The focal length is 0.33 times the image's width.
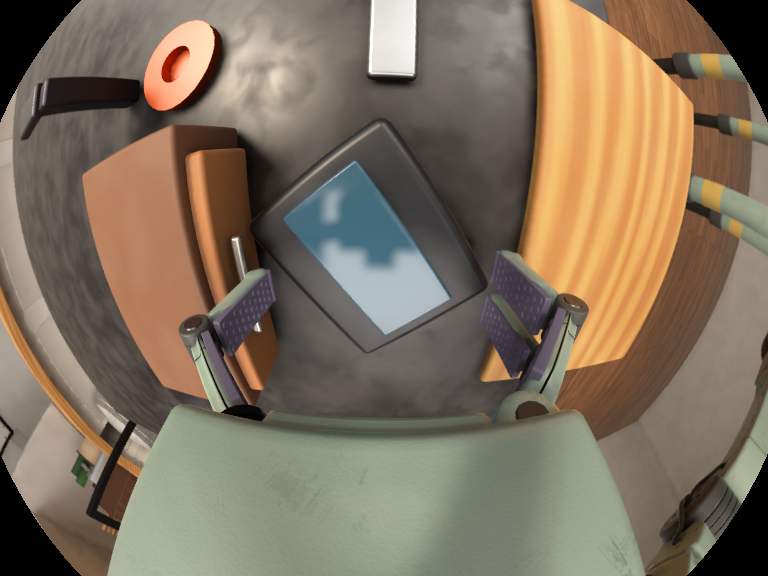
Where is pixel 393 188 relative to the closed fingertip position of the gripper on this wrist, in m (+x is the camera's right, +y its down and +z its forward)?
(0.007, -0.048, -0.012)

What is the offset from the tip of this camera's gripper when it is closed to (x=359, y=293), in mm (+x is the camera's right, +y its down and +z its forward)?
(-12, 5, 15)

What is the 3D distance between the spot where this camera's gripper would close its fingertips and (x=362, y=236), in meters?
0.03

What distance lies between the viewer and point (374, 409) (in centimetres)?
24.1

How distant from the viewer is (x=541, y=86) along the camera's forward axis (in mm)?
94

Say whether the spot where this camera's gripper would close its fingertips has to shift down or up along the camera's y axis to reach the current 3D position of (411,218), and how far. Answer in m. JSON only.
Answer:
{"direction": "up", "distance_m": 0.034}

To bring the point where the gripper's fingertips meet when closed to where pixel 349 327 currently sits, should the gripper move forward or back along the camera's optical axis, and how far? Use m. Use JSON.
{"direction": "forward", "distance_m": 0.031}

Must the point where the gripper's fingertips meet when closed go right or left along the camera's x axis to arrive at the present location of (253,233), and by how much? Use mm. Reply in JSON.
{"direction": "left", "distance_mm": 72}

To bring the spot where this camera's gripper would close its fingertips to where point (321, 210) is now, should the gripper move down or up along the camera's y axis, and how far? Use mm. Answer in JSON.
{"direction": "up", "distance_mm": 38}

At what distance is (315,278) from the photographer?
0.14 m

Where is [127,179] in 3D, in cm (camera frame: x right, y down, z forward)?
(-12.6, -5.3, 6.9)

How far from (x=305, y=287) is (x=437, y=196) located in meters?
0.09

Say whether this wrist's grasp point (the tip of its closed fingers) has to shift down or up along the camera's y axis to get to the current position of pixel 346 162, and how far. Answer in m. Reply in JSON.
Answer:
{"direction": "up", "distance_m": 0.060}

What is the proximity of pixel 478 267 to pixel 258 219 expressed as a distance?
0.13 meters

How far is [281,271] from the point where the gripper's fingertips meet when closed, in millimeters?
75

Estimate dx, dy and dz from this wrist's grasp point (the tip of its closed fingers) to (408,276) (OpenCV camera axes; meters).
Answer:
(0.016, -0.005, 0.009)

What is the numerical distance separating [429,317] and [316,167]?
11.0 cm

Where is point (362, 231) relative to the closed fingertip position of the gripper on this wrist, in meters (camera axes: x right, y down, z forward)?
(-0.008, -0.027, -0.004)

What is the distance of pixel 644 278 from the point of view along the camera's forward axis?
15.2cm

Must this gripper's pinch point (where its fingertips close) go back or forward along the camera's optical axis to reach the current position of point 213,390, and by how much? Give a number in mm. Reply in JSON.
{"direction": "back", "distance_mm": 72}
